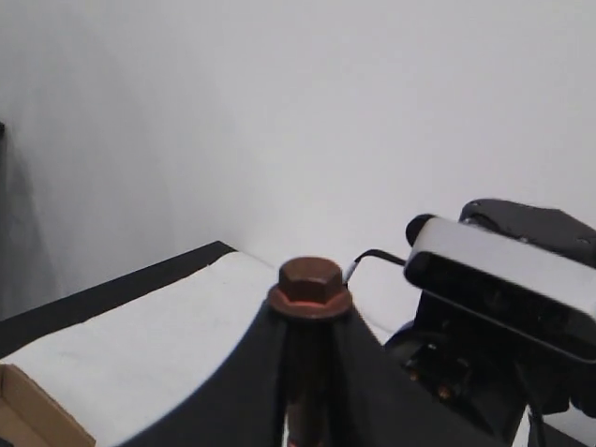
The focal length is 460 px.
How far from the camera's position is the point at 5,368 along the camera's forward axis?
50.5 centimetres

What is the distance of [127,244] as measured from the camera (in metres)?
1.124

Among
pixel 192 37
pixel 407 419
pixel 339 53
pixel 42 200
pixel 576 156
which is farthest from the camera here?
pixel 42 200

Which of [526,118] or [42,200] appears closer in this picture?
[526,118]

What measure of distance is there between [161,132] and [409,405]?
985 millimetres

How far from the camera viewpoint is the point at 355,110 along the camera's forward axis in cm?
74.3

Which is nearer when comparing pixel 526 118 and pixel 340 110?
pixel 526 118

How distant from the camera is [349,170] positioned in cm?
78.1

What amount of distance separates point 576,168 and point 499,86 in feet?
0.477

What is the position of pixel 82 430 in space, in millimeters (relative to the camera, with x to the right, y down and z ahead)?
(-208, 200, 461)

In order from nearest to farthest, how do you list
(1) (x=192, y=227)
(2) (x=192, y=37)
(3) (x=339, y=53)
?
1. (3) (x=339, y=53)
2. (2) (x=192, y=37)
3. (1) (x=192, y=227)

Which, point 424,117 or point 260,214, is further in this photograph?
point 260,214

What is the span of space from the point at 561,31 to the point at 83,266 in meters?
1.160

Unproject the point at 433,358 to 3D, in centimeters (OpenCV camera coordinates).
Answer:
(5.5, 5.5, 19.3)

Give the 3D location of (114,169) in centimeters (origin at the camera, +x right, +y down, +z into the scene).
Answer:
(-42.9, -12.8, 108.5)

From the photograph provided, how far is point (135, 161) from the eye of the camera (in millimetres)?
1046

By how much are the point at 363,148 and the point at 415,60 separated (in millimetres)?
158

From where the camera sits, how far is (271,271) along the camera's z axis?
3.084 feet

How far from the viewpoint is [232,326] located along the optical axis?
2.427ft

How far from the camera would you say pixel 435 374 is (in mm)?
181

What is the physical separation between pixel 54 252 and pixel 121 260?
26.1 cm

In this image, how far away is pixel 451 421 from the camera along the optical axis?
2.72 inches

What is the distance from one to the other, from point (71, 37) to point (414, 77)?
79.8 cm
